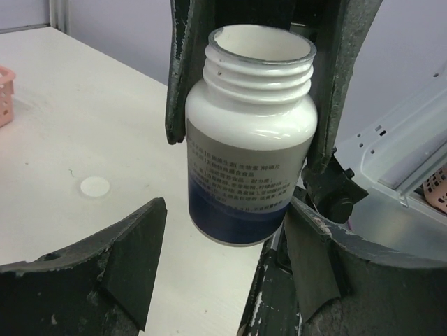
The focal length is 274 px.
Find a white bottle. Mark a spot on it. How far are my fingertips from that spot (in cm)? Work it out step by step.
Where the fingertips would meet: pixel (223, 203), depth ≈ 14.9 cm
White bottle: pixel (248, 140), depth ≈ 8.4 cm
Forward = object depth − fingertip depth = 8.4 − 14.9 = -6.5 cm
Right of the fingertips ≈ 0.9 cm
Down from the fingertips ≈ -2.8 cm
Straight-line distance = √(forward² + right² + down²) = √((-6.5)² + 0.9² + (-2.8)²) = 7.1 cm
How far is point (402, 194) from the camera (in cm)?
68.5
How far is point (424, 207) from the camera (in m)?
0.68
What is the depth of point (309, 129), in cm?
9.0
